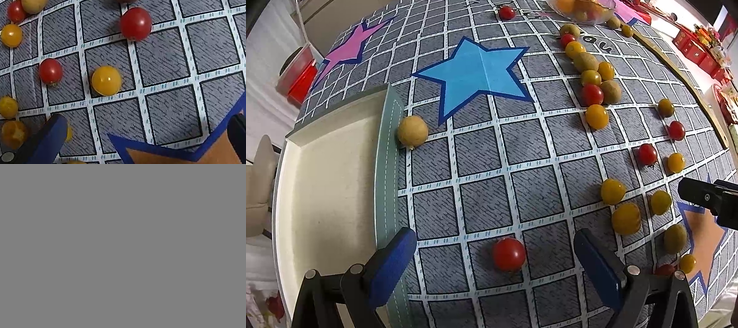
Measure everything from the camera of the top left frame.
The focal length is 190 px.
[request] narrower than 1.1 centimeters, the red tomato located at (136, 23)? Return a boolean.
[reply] False
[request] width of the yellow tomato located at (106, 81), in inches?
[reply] Approx. 0.9 inches.
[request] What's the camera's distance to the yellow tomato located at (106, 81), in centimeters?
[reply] Approx. 12.2 centimeters.
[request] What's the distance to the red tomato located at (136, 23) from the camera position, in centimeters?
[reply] Approx. 12.4 centimeters.
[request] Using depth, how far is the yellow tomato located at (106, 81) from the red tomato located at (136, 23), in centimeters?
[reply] Approx. 4.2 centimeters.
